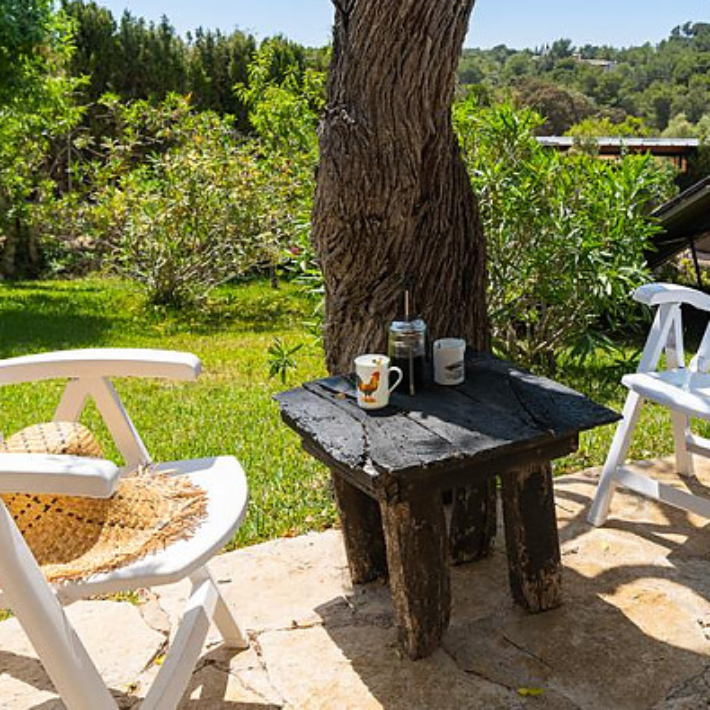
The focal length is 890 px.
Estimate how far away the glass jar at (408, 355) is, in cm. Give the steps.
Edges: (406, 319), (410, 394)
Real size ≈ 23.0 cm
Size in the image = sqrt((410 - 406)^2 + (394 - 319)^2) = 75 px
Distance = focal length * real size / size in the image = 890 * 23.0 / 75 = 272.9 cm
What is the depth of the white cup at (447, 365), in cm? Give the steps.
Edges: (449, 337), (449, 386)
Real size ≈ 15.1 cm
Size in the image = 386 - 337 = 49 px
Distance = focal length * real size / size in the image = 890 * 15.1 / 49 = 274.3 cm
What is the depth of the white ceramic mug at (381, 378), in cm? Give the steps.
Edges: (377, 354), (377, 410)
Real size ≈ 15.9 cm
Size in the image = 410 - 354 = 56 px
Distance = focal length * real size / size in the image = 890 * 15.9 / 56 = 252.7 cm
